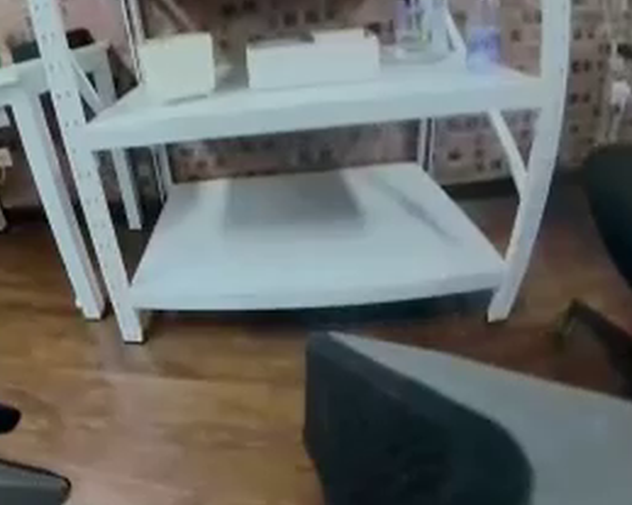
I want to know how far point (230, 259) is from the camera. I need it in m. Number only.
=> 0.924
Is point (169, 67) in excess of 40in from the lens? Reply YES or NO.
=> NO
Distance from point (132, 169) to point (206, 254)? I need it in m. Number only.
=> 0.558
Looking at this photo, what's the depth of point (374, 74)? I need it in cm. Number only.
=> 67.8
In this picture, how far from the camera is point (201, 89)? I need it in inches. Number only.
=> 25.1
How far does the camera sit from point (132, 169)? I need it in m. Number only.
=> 1.215
